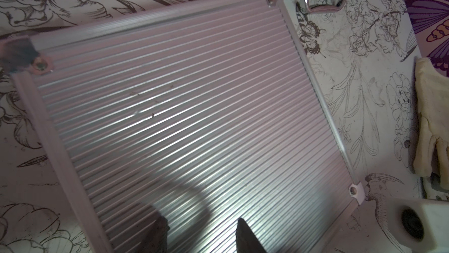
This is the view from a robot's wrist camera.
### How far forward, along the gripper's axis, is the chrome handle from the tips of the jaws?
A. 0.155 metres B. 0.242 metres
B. 0.242 metres

### How far should I advance the hand so its fingertips are level with the silver latch at <356, 190>?
A. 0.171 metres B. 0.057 metres C. 0.098 metres D. 0.033 metres
B. 0.057 metres

### How should I move, left or right, to get my gripper in line with the silver latch at <356, 190>?
A. left B. right
B. right

### Which way to the chrome handle from the tool tip, left or right?
A. right B. left
A. right

### Self-check: in my camera frame, up or down to aim at the chrome handle?
A. up B. down
A. up

